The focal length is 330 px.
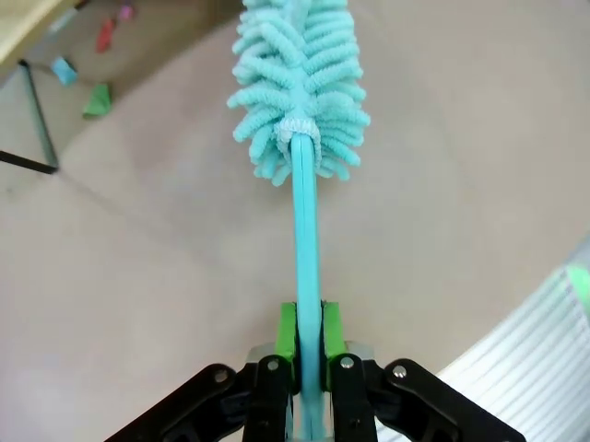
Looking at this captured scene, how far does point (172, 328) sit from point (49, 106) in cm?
30.3

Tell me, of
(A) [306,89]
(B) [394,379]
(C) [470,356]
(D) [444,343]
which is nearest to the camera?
(B) [394,379]

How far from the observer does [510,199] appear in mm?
293

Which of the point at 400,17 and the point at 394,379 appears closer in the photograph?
the point at 394,379

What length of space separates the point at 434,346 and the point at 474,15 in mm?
375

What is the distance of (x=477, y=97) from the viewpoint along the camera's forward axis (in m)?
0.298

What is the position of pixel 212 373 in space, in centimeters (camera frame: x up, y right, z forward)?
(-4.7, -2.8, 9.8)

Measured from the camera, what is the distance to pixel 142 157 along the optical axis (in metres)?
0.298

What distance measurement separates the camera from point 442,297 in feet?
0.947

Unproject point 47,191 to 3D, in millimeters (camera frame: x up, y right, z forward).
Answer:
(40, -282, 298)

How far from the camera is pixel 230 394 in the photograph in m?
0.093

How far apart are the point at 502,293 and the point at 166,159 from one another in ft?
1.166

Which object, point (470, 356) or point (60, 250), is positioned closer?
point (60, 250)

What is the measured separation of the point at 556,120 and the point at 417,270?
0.840 feet

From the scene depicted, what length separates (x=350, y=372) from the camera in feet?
0.323

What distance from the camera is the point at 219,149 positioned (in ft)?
0.975

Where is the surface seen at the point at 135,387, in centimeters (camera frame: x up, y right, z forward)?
(-16.4, -16.9, 28.6)

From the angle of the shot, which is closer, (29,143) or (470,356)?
(29,143)

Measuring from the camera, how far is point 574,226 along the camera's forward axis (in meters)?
0.290

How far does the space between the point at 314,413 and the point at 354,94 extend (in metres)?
0.138

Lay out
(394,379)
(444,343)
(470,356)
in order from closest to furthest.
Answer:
(394,379) → (444,343) → (470,356)

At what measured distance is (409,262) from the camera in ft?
0.953
